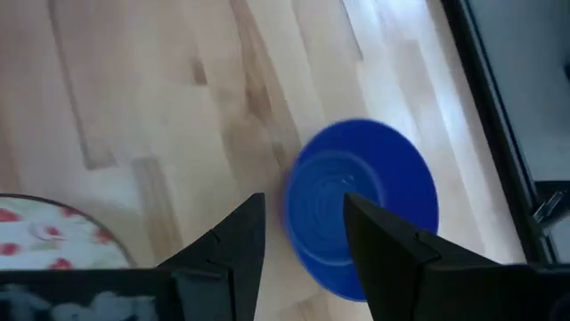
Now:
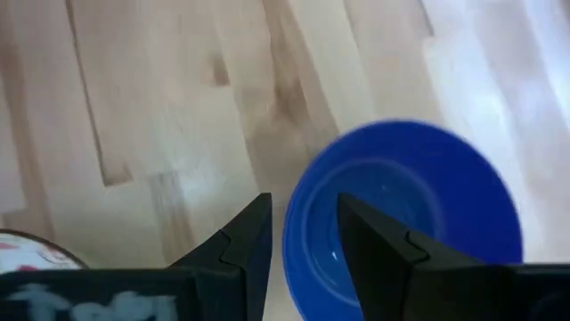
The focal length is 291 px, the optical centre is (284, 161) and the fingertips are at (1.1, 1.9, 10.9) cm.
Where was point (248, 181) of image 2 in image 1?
[224, 168]
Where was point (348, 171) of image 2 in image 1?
[319, 161]
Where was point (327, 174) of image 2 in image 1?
[303, 164]
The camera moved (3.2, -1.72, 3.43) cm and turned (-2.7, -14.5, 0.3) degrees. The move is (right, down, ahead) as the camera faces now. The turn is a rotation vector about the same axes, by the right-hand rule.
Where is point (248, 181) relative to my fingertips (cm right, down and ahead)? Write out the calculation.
Match in image 1: (224, 168)
Lens distortion: small
Corrected for the turn = (224, 168) rotated by (2.7, 14.5, -0.3) degrees = (298, 154)
Shift in x = 298 - 248 = 50 px
Pixels from centre = 298 - 284 = 14 px
Depth = (focal length * move right - pixels from centre * move ahead) / shift = (291 * 3.2 - 14 * 3.43) / 50 = (931.2 - 48.02) / 50 = 883.18 / 50 = 17.7 cm
Right of the camera = (x - centre x) * depth / focal length = (248 - 284) * 17.7 / 291 = -2.2 cm
Down from the camera = (y - centre y) * depth / focal length = (181 - 161) * 17.7 / 291 = 1.2 cm
From the fingertips = (right, down, depth) - fingertips = (-2.2, 1.2, 17.7) - (1.1, 1.9, 10.9) = (-3.3, -0.7, 6.8) cm
Between the fingers? no
